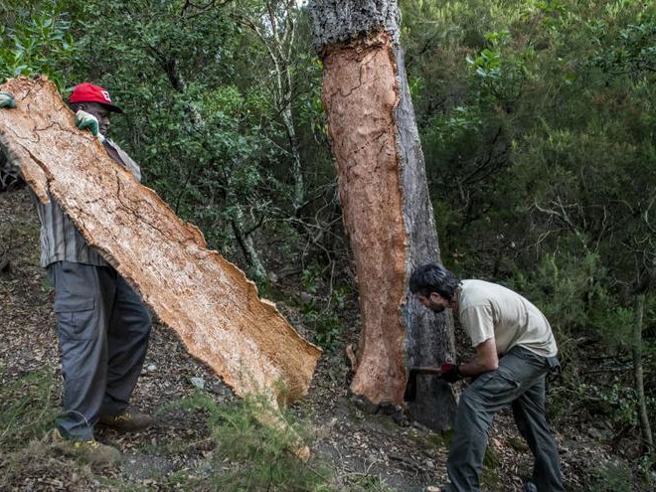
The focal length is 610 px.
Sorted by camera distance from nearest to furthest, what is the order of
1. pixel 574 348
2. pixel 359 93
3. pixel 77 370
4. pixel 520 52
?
pixel 77 370, pixel 359 93, pixel 574 348, pixel 520 52

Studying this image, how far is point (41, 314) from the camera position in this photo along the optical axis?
4.73 meters

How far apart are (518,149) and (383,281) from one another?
6.97ft

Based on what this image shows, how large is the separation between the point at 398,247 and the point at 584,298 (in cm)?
181

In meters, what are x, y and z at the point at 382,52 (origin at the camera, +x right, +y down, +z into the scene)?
(0.35, -1.25, 3.97)

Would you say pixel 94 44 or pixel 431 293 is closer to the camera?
pixel 431 293

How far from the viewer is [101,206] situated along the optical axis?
11.4ft

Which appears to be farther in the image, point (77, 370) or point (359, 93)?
point (359, 93)

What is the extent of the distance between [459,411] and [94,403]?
1.98m

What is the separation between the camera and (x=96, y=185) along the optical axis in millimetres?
3541

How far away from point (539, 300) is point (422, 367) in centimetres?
122

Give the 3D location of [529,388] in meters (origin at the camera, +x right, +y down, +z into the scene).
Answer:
(1.18, 0.83, 3.67)

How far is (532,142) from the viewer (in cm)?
529

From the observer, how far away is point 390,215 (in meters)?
4.00

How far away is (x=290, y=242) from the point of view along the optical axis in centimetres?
598

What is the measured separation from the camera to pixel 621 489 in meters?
3.91

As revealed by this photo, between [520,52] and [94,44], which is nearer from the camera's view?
[94,44]

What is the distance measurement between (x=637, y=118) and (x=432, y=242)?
2.42 meters

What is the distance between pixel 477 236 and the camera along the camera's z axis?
5.94 meters

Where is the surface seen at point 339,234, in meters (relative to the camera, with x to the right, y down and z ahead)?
(0.11, -0.12, 6.29)

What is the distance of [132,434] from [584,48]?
199 inches

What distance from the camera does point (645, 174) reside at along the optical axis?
507 centimetres

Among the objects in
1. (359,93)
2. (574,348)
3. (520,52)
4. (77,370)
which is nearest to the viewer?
(77,370)
